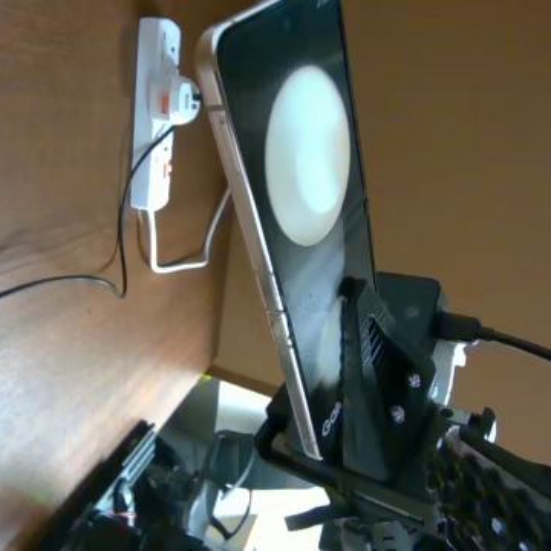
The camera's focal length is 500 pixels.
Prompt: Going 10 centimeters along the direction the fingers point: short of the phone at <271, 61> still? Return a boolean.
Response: false

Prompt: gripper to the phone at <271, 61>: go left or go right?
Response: Right, as far as I can tell.

